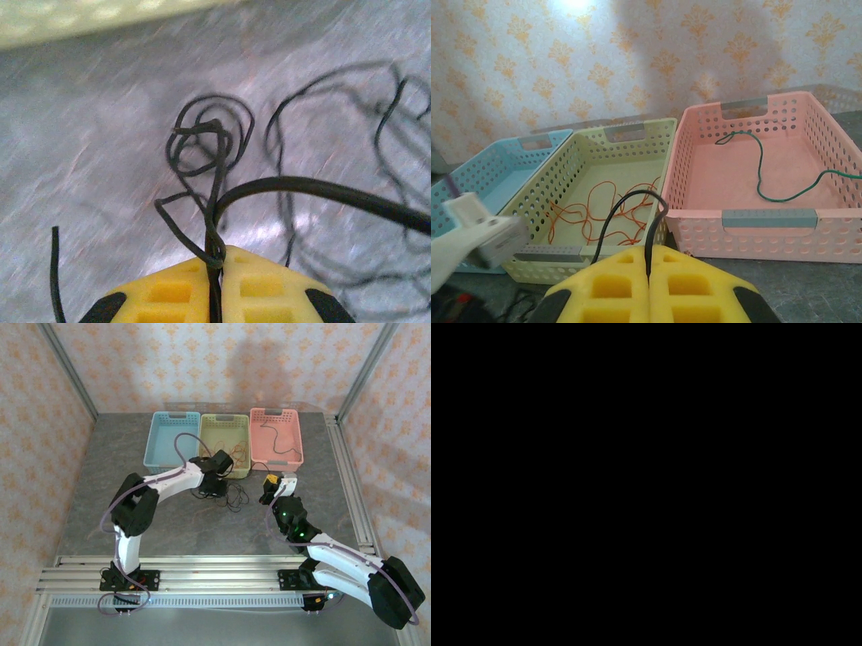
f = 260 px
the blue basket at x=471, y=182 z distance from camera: 52.3 cm
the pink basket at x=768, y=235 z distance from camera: 25.6 cm
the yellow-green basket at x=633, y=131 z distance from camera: 49.4 cm
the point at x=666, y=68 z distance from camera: 53.2 cm
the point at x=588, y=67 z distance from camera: 55.7 cm
